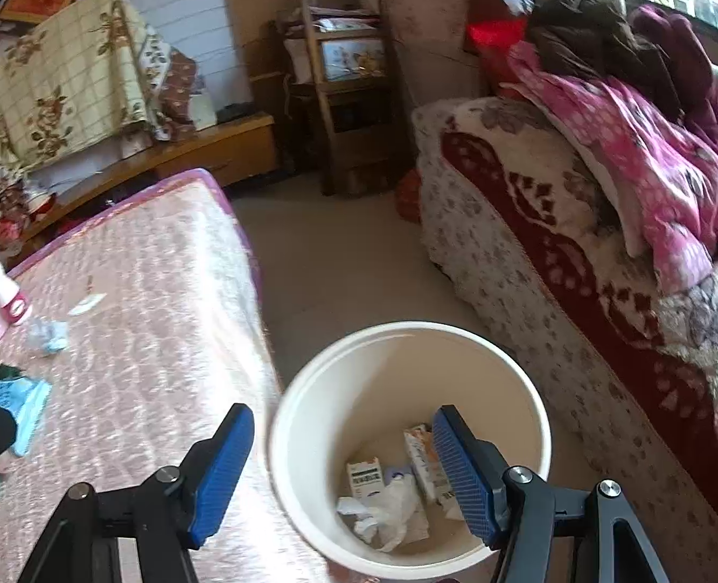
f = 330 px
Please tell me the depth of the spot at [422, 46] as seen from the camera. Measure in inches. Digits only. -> 44.7
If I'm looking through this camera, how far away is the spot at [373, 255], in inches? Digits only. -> 42.7
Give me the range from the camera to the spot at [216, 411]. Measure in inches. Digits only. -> 8.4
